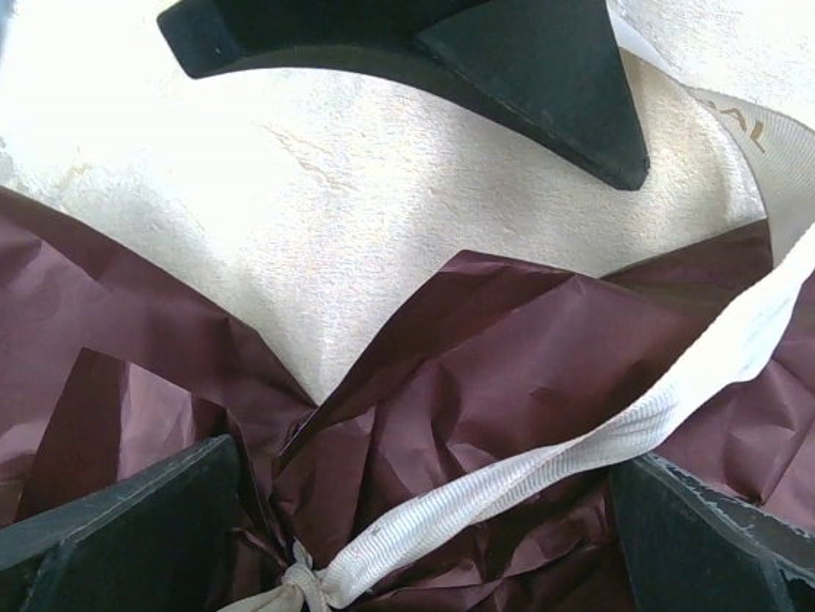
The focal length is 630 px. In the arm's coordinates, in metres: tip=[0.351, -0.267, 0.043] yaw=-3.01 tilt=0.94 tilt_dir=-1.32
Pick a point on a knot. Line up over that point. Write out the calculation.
Knot: at (301, 577)
Where the gripper would land: (422, 457)
Offset right in the image ≈ -0.027 m
Offset up in the image ≈ -0.028 m
Image right, in the arm's axes = (cos(yaw), sin(yaw)) = (cos(-3.01), sin(-3.01)) = (-0.991, -0.131)
Image up, in the arm's axes = (-sin(yaw), cos(yaw)) = (0.131, -0.991)
Move = offset right × image right + offset up × image up = -0.027 × (-0.991, -0.131) + (-0.028) × (0.131, -0.991) = (0.023, 0.031) m
Goal = tip + move = (0.351, -0.267) + (0.023, 0.031) = (0.374, -0.236) m
Distance to move = √(0.023² + 0.031²) = 0.039 m
Lined up to begin with (within 0.02 m)? 0.039 ≥ 0.02, so no
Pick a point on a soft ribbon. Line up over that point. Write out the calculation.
Soft ribbon: at (799, 171)
Where the gripper would land: (422, 457)
Offset right in the image ≈ 0.095 m
Offset up in the image ≈ 0.074 m
Image right, in the arm's axes = (cos(yaw), sin(yaw)) = (cos(-3.01), sin(-3.01)) = (-0.991, -0.131)
Image up, in the arm's axes = (-sin(yaw), cos(yaw)) = (0.131, -0.991)
Move = offset right × image right + offset up × image up = 0.095 × (-0.991, -0.131) + 0.074 × (0.131, -0.991) = (-0.084, -0.086) m
Goal = tip + move = (0.351, -0.267) + (-0.084, -0.086) = (0.267, -0.353) m
Distance to move = √((-0.084)² + (-0.086)²) = 0.120 m
Lined up to begin with (within 0.02 m)? 0.120 ≥ 0.02, so no
